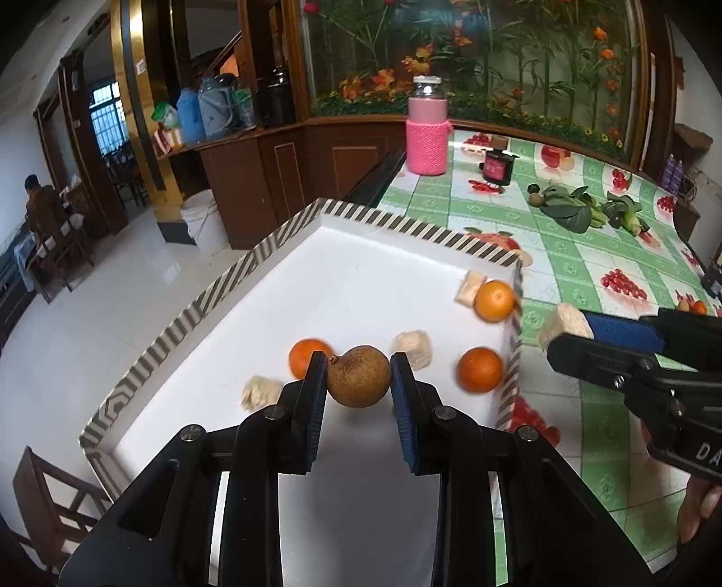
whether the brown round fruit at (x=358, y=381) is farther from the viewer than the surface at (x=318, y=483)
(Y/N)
N
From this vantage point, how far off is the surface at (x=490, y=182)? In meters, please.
0.448 m
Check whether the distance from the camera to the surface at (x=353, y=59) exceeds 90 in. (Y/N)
N
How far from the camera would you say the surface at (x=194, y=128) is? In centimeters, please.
114.4 cm
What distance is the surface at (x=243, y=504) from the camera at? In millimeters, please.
44 mm
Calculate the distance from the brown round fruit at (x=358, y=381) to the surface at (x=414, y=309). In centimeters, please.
13.5 cm
